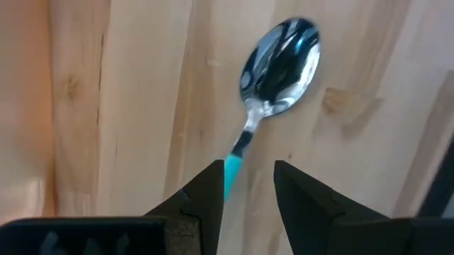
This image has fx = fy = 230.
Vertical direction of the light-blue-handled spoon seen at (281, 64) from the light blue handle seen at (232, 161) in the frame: up
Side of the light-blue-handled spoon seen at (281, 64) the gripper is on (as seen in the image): left
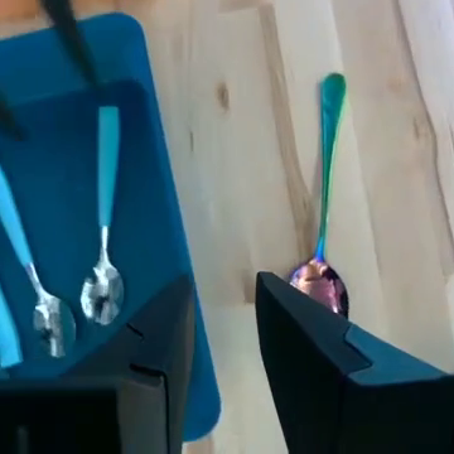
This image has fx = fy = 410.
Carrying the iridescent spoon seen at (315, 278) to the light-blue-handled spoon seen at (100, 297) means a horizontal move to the left in the frame.
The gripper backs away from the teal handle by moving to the right.
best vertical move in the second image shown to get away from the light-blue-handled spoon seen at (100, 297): up
